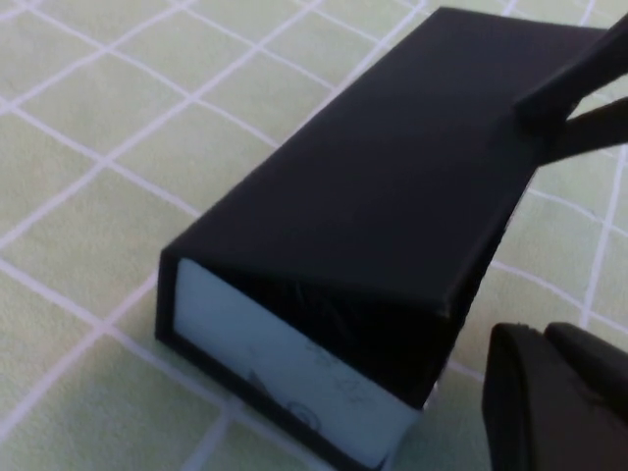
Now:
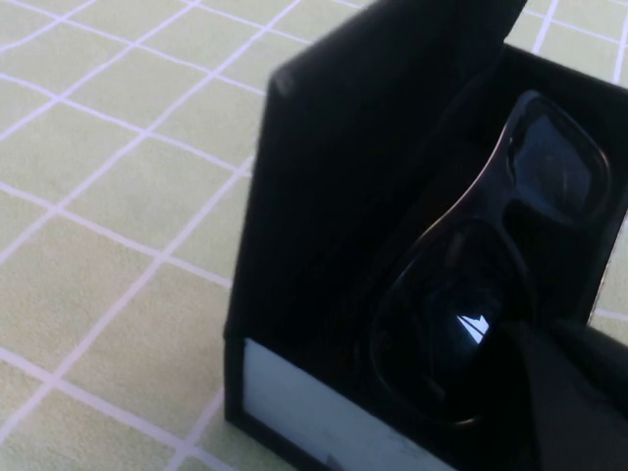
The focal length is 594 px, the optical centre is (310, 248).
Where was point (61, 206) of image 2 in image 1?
[14, 104]
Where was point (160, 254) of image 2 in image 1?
[103, 159]
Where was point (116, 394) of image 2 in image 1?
[44, 275]
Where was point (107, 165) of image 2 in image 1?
[64, 73]
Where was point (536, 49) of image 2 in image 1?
hidden
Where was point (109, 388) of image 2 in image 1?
[39, 268]
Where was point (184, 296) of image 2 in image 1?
[121, 200]
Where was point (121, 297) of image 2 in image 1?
[60, 193]
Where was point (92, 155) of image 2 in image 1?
[51, 62]
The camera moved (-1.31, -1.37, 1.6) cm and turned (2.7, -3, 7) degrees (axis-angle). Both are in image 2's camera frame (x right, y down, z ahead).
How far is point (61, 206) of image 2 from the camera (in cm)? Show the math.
In image 1: (14, 104)
Lens distortion: small
Without the rotation = (14, 104) rotated by (-2.7, 3, -7) degrees = (41, 170)
Shift in y = 170 - 206 = -36 px
Pixels from centre = 170 - 248 = -78 px
Depth = (focal length · move down - pixels from centre · move ahead) / shift = (594 · (-1.37) - (-78) · 1.6) / (-36) = (-813.78 - (-124.8)) / (-36) = -688.98 / (-36) = 19.1 cm
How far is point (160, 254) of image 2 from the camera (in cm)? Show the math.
In image 1: (103, 159)
Lens distortion: small
Without the rotation = (103, 159) rotated by (-2.7, 3, -7) degrees = (131, 212)
Shift in y = 212 - 254 = -42 px
Pixels from centre = 212 - 248 = -36 px
Depth = (focal length · move down - pixels from centre · move ahead) / shift = (594 · (-1.37) - (-36) · 1.6) / (-42) = (-813.78 - (-57.6)) / (-42) = -756.18 / (-42) = 18.0 cm
